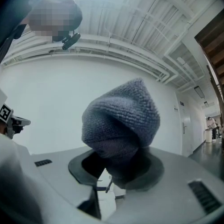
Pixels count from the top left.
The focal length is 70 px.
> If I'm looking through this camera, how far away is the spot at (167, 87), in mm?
roughly 1524 mm
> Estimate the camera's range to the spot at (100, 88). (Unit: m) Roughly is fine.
roughly 1.06 m
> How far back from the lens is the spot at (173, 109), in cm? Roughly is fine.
roughly 135 cm
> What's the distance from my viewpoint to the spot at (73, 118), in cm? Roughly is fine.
roughly 85 cm
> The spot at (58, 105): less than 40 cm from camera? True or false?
false
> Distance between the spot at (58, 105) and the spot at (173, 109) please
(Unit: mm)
roughly 2454 mm
